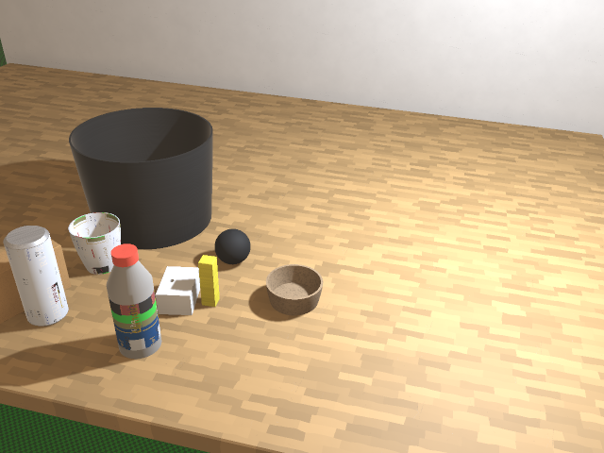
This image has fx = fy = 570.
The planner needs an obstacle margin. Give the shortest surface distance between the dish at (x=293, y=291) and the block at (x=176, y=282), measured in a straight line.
Approx. 10 cm.
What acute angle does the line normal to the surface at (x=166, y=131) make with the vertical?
Approx. 86 deg.
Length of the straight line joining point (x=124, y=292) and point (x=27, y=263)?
Approx. 14 cm.
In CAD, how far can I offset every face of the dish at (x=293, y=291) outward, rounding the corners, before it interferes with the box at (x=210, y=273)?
Approx. 7 cm.
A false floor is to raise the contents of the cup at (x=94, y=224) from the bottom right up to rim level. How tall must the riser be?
Approx. 7 cm.
